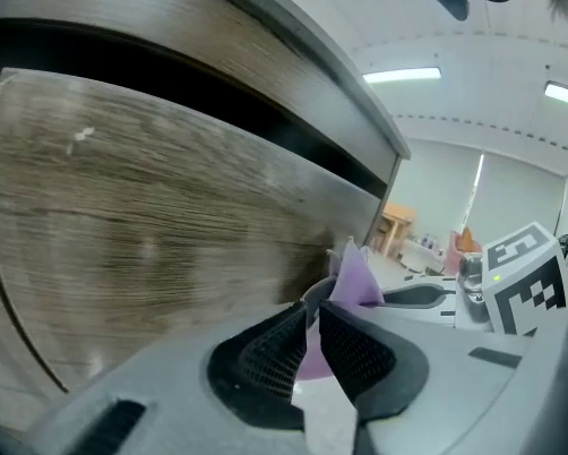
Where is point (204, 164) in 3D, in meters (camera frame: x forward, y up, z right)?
(0.092, 0.035, -0.046)

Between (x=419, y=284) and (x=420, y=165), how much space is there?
3910 millimetres

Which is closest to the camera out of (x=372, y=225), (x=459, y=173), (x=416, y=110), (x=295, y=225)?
(x=295, y=225)

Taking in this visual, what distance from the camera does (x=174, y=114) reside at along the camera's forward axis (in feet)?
0.24

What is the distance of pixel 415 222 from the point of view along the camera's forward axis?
2.81 metres

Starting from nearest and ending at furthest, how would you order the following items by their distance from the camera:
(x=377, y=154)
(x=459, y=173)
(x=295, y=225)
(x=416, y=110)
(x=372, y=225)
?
(x=295, y=225) → (x=377, y=154) → (x=372, y=225) → (x=459, y=173) → (x=416, y=110)

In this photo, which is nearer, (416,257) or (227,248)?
(227,248)

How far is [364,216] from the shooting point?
0.699 ft

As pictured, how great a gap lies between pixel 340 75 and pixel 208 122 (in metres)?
0.11

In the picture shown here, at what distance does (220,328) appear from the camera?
0.15 m

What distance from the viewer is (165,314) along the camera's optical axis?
0.369 feet

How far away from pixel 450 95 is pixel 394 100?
1.14 m

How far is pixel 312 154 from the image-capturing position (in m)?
0.13

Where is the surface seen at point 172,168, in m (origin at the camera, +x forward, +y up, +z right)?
(0.083, 0.031, -0.061)

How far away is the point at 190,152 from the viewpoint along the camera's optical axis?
8.5 centimetres

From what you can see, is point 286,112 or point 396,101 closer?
point 286,112

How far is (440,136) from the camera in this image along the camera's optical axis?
227.2cm

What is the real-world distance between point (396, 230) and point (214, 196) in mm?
3128

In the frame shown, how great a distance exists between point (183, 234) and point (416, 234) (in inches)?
148.77

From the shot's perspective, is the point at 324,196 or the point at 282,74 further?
the point at 324,196

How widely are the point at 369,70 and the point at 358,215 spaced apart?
3.32 meters

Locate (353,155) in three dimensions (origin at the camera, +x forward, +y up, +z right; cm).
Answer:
(15.1, 7.1, 6.8)

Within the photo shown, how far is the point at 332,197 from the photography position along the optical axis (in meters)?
0.16
